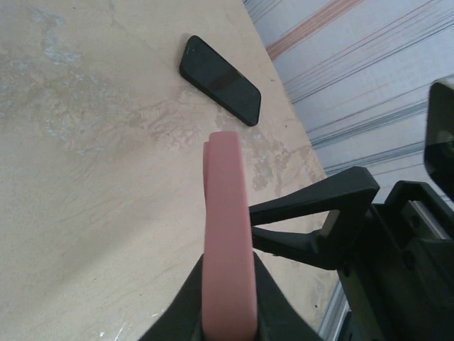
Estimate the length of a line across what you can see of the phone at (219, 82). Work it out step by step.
True size ≈ 14.8 cm
Endpoints: (184, 51), (258, 116)
Size in the image = √((258 - 184)² + (116 - 51)²) = 98 px
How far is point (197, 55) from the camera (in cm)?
37.8
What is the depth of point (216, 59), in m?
0.404
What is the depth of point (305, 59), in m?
0.564
